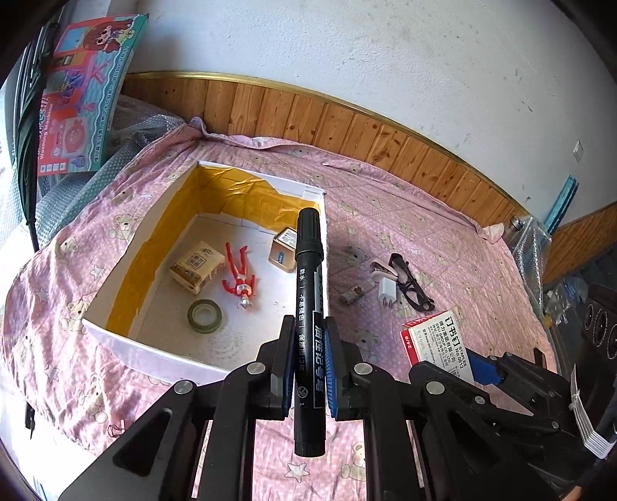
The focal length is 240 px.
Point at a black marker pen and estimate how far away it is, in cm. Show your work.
Location: (309, 308)
Edge pixels: (295, 332), (322, 332)
Apparent size = 322 − 295 = 27 px
Actual size ≈ 1.3 cm
Distance = focal length × actual size ÷ apparent size = 240 × 1.3 ÷ 27 = 11.6 cm
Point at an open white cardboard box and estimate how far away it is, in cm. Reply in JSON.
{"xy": [127, 349], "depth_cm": 15.0}
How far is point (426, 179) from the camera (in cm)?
73.3
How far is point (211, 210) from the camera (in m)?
0.408
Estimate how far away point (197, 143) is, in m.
0.585
